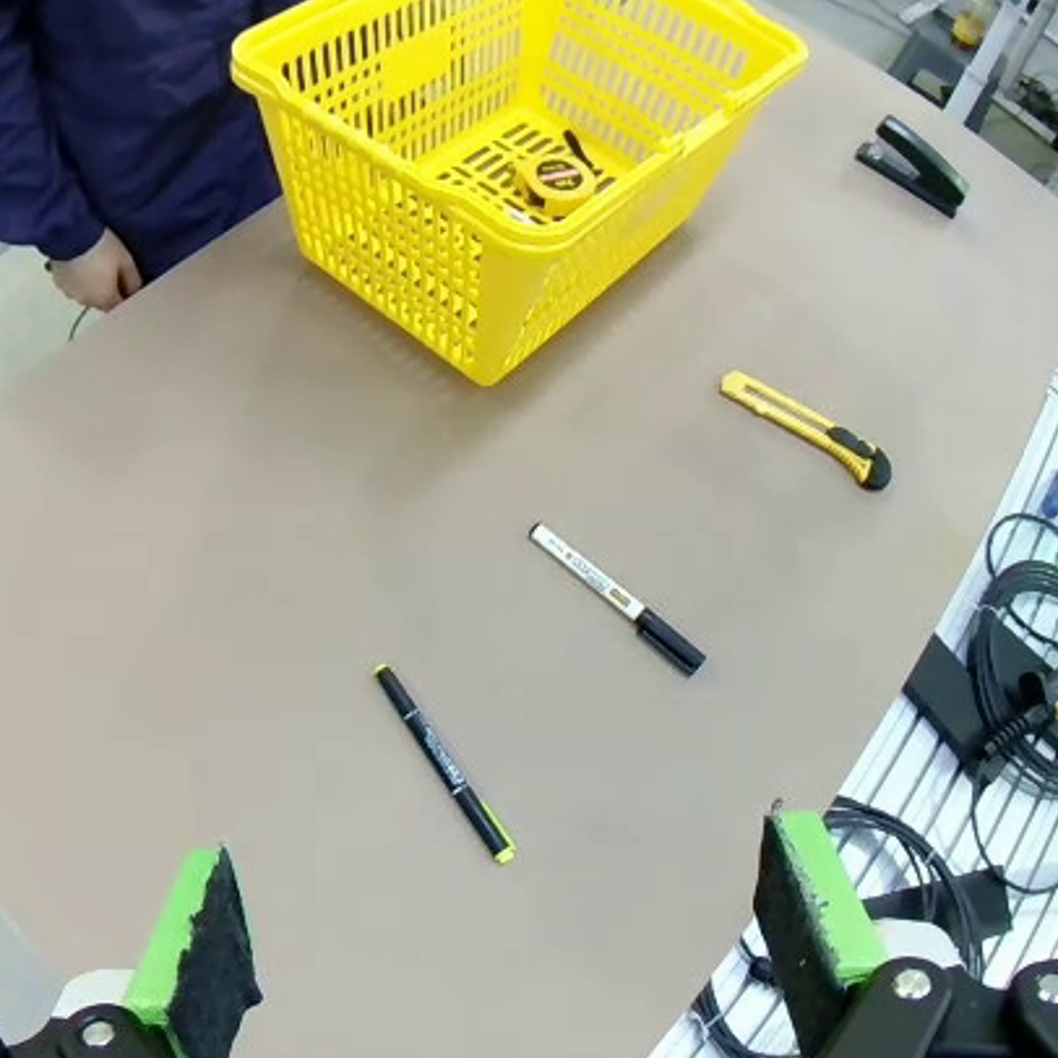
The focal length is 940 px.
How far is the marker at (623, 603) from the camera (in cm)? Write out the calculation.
Physical size ≈ 13.7 cm
Endpoints: (533, 526), (697, 667)
Apparent size = √((697 − 533)² + (667 − 526)²) = 216 px
Depth = focal length × physical size / apparent size = 940 × 13.7 / 216 = 59.6 cm
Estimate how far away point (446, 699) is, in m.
0.55
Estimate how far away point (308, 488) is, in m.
0.60
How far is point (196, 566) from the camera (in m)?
0.57
